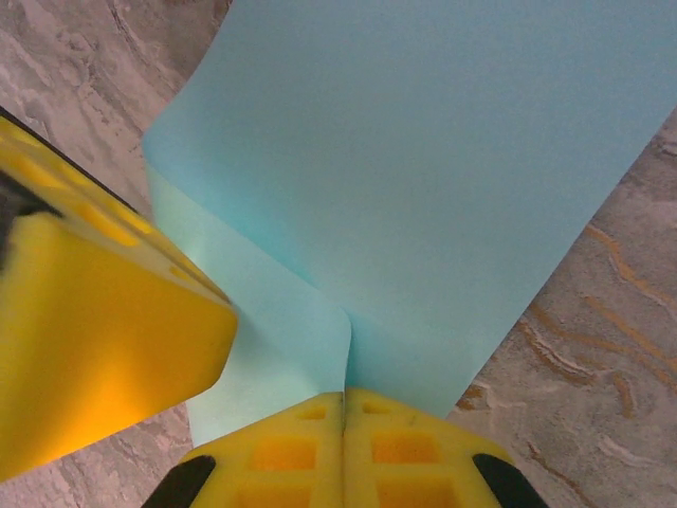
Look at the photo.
The camera is separated from pixel (645, 42) by 0.074m.
The range from the camera to pixel (156, 119) is 0.115m.
The depth of pixel (409, 142) is 0.090m.
Pixel (445, 235) is at a depth of 0.087m.
The photo places pixel (135, 101) at a depth of 0.118m.
